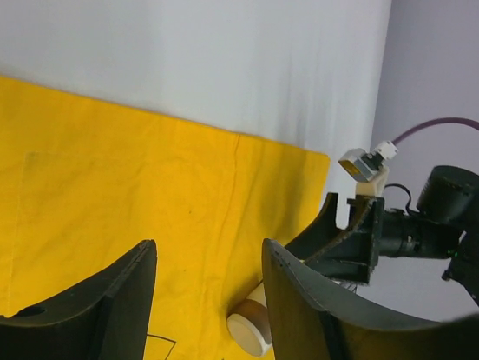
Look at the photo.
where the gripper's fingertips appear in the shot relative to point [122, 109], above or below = below
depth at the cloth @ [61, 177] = 250 mm
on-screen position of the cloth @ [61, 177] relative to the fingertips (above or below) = above
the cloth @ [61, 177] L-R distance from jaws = left: 109 mm
